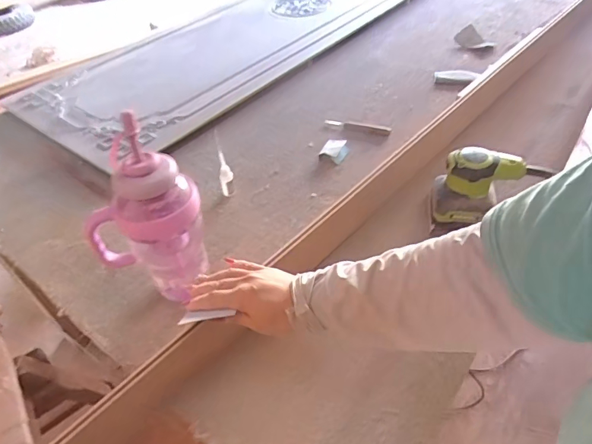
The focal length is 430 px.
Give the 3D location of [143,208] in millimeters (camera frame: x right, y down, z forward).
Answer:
(-186, -16, 523)

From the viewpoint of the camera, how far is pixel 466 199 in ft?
2.297

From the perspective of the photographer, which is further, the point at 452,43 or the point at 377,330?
the point at 452,43

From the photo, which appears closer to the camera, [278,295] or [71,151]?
[278,295]

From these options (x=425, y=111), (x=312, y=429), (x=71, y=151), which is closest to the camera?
(x=312, y=429)

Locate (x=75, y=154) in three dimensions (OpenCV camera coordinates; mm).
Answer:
(-468, -143, 913)

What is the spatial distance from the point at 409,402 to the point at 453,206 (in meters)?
0.331

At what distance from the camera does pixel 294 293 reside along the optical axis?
46.2 centimetres

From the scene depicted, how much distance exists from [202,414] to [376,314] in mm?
264

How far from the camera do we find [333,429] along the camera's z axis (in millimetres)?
509

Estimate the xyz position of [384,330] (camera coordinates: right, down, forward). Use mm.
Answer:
(86, 106, 417)

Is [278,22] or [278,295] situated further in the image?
[278,22]

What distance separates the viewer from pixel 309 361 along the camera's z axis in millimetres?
591

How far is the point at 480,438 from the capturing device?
122.5 centimetres

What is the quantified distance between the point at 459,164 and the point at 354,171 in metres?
0.265

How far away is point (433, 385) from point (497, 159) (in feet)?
1.163

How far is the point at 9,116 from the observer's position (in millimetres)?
1013

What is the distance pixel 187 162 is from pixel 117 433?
2.481 ft

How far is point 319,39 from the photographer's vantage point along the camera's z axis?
4.530ft

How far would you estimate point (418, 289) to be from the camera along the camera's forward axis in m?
0.397

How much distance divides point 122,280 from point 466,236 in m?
0.540

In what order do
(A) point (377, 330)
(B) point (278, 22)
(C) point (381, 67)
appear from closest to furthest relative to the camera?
(A) point (377, 330), (C) point (381, 67), (B) point (278, 22)

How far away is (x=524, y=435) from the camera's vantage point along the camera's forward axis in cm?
123.5
